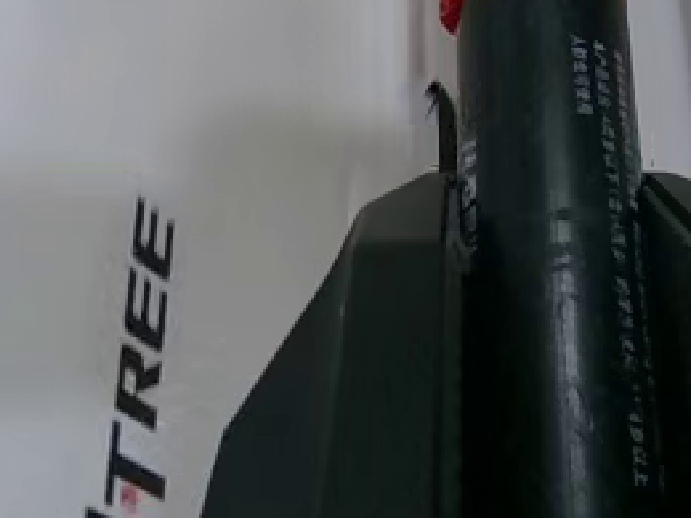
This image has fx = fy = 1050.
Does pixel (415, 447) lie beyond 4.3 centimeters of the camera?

Yes.

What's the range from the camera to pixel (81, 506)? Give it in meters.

0.130 meters.

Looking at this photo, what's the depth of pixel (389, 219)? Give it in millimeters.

83 millimeters.

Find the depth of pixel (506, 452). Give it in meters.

0.078 meters.

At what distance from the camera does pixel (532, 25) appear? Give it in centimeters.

9.7 centimeters.

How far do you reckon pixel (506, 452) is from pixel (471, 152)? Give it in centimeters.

2.9 centimeters.

